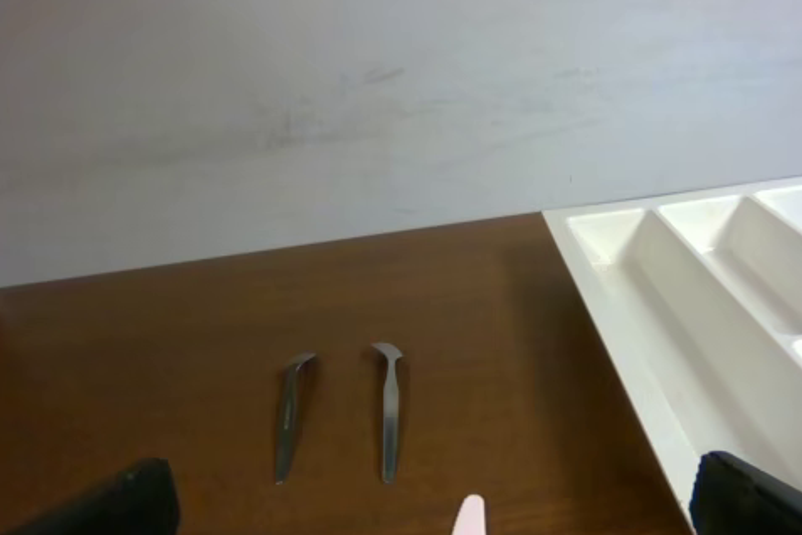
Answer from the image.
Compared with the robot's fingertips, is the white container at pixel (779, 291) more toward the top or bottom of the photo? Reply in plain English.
The white container at pixel (779, 291) is closer to the top edge than the robot's fingertips.
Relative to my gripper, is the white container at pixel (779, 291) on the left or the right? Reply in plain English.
That's right.
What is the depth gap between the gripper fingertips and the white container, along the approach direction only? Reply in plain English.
298 mm or so.
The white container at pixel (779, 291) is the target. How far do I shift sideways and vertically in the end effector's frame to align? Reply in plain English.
It's 257 mm to the right and 109 mm down in the gripper's frame.
